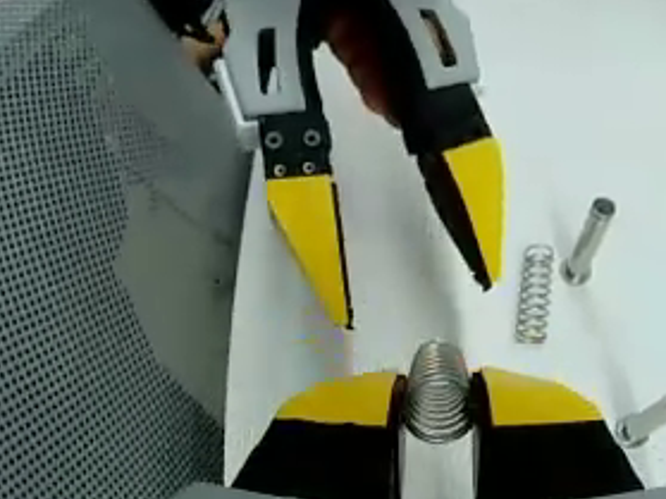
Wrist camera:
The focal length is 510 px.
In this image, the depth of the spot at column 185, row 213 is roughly 28.4 cm.
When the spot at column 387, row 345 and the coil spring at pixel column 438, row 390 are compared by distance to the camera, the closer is the coil spring at pixel column 438, row 390.
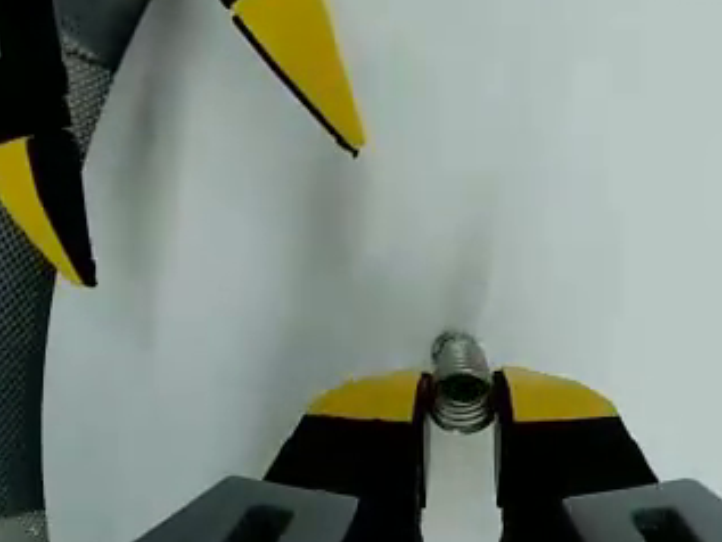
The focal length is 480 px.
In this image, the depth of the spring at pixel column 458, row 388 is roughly 11.8 cm.
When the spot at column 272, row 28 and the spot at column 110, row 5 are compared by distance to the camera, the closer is the spot at column 272, row 28.
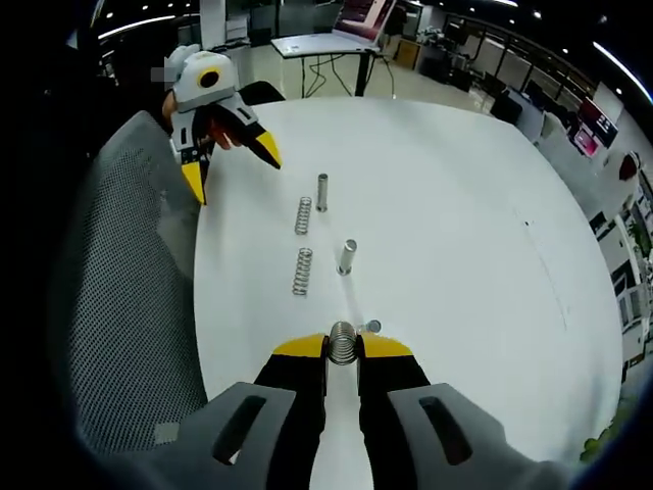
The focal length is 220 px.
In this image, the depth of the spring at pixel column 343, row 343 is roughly 11.1 cm.
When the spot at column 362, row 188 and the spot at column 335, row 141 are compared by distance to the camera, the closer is the spot at column 362, row 188.
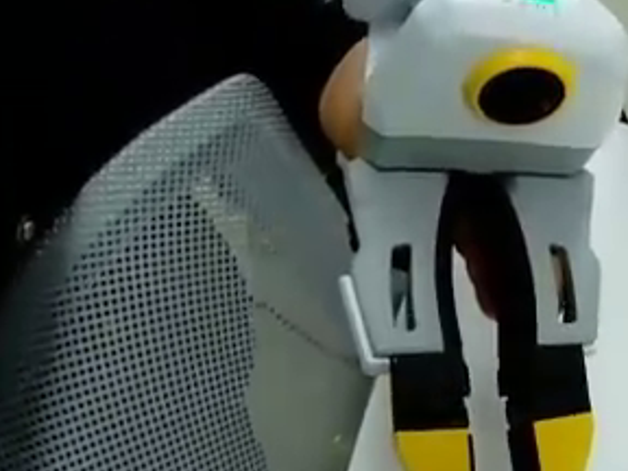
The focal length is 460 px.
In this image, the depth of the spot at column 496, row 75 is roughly 9.9 cm.
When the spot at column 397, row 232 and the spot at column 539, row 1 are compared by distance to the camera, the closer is the spot at column 539, row 1.
